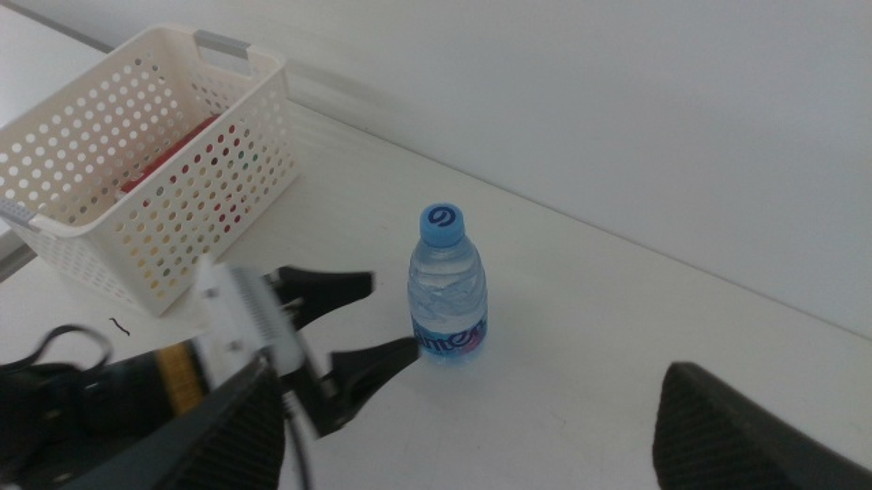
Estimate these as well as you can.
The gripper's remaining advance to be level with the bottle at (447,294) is 0.326 meters.
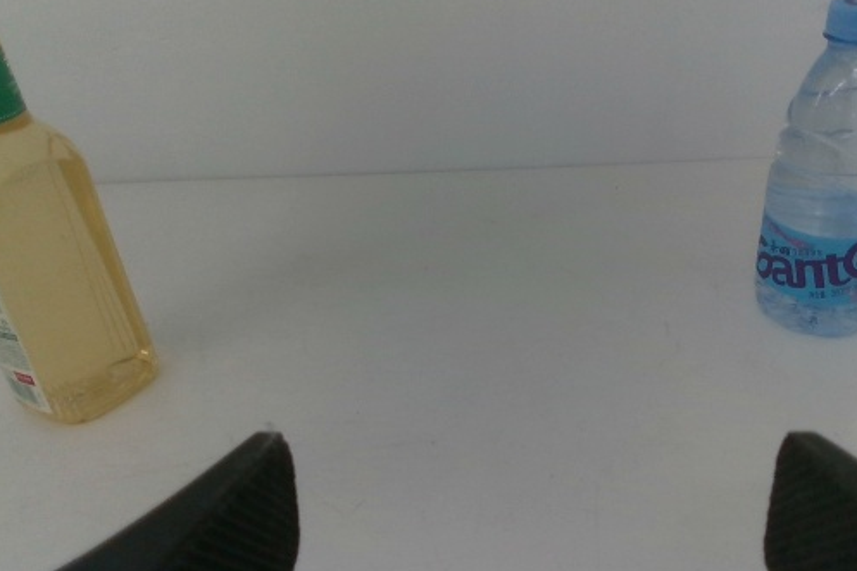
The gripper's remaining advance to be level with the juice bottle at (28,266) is 0.220 meters.
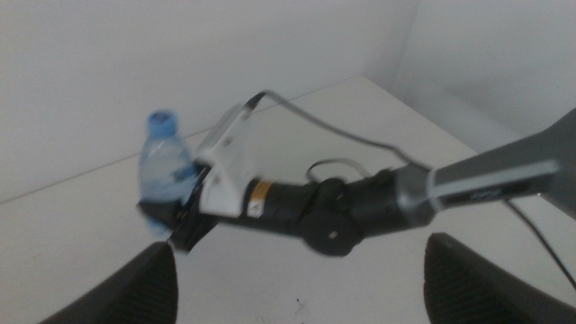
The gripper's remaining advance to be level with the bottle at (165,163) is 0.294 meters.
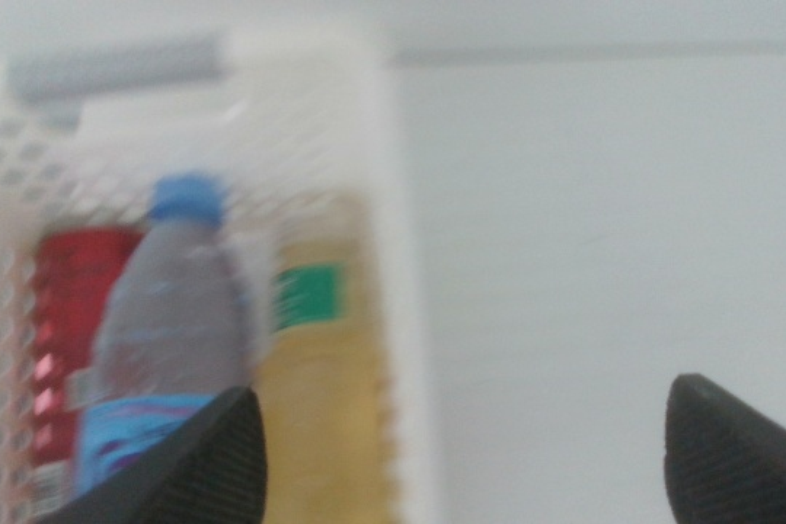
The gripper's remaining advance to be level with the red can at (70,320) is 0.183 meters.
